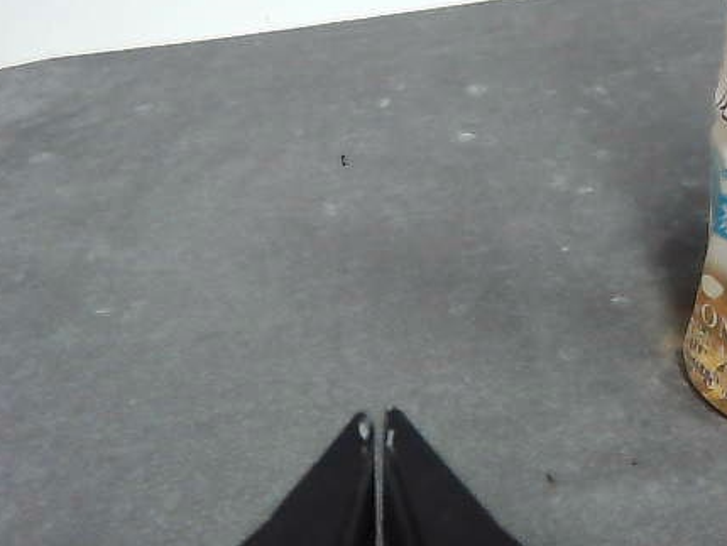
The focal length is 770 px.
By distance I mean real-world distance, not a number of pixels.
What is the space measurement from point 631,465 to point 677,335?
6.8cm

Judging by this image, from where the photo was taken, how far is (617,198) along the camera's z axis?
37.6 centimetres

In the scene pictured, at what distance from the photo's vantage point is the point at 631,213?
364 mm

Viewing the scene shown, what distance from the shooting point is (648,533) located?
0.226m

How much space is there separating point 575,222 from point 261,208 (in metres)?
0.166

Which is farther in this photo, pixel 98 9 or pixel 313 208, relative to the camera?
pixel 98 9

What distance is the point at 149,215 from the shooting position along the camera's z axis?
16.85 inches

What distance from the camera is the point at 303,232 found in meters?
0.390

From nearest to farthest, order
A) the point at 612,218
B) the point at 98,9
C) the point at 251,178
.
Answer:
the point at 612,218 < the point at 251,178 < the point at 98,9

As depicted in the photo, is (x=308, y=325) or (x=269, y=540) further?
(x=308, y=325)

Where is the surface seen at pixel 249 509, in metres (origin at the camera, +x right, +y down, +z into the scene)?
(-0.037, 0.077, 0.255)

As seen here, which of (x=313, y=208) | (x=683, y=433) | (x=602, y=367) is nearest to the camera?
(x=683, y=433)

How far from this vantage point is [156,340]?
1.099 ft

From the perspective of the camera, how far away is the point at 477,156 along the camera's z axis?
1.417ft

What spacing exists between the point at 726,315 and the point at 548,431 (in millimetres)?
70

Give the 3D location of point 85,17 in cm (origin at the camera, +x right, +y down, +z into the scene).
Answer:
(-23.8, -21.9, 65.9)

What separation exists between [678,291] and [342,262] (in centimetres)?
14.9

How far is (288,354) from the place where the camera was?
0.315 m

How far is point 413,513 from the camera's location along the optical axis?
89mm

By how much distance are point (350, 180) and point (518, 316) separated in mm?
153

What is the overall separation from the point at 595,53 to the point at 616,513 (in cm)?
38.4

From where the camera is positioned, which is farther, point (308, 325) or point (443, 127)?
point (443, 127)

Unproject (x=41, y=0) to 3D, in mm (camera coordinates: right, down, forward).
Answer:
(-272, -230, 651)
